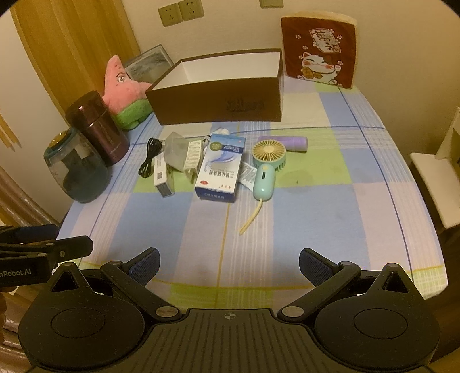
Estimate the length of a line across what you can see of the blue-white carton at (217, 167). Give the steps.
Real size ≈ 6.3 cm
Edge pixels: (202, 164), (238, 171)
Size in the image = sqrt((238 - 202)^2 + (171 - 164)^2) = 37 px
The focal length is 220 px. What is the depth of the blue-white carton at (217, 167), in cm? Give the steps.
Distance from the camera = focal length * real size / size in the image = 220 * 6.3 / 37 = 37.5 cm
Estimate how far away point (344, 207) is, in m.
0.319
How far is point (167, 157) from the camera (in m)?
0.416
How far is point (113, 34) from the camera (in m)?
0.514
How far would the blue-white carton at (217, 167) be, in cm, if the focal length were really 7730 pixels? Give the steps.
Distance from the camera = focal length * real size / size in the image = 7730 * 6.3 / 37 = 1316.2 cm
